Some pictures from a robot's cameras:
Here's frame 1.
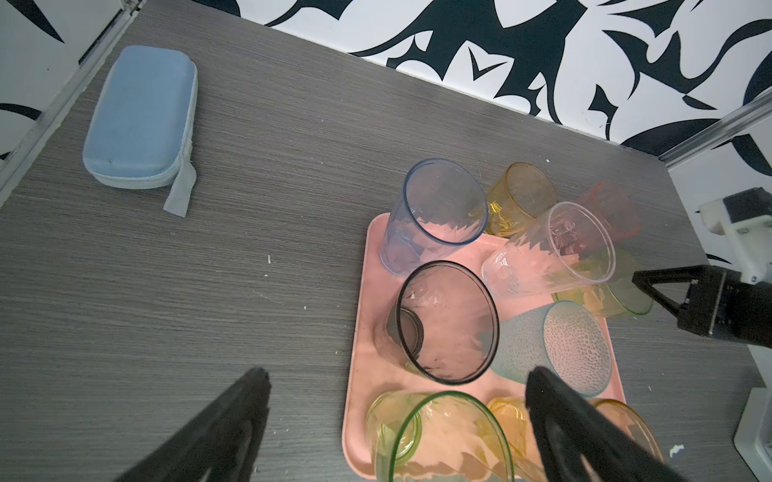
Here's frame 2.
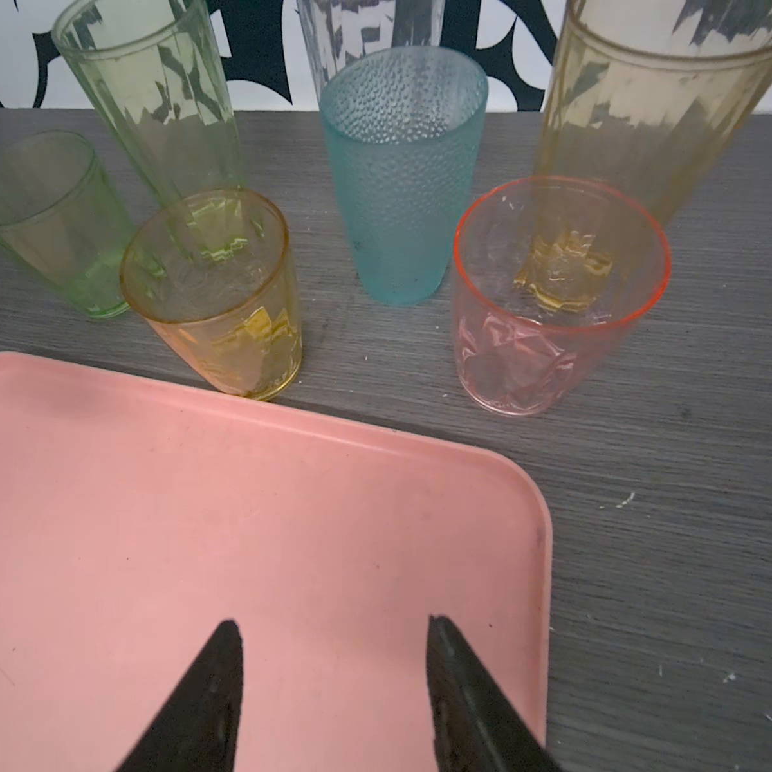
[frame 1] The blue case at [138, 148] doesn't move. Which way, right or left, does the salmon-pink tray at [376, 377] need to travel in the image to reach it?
Left.
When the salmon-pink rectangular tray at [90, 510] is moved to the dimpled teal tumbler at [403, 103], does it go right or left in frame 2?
Right.
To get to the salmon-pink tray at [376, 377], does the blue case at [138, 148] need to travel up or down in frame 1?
Down.
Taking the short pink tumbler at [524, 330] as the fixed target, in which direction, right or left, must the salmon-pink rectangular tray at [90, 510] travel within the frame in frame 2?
Right.
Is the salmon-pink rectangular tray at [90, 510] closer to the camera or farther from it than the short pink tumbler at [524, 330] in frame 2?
Farther.
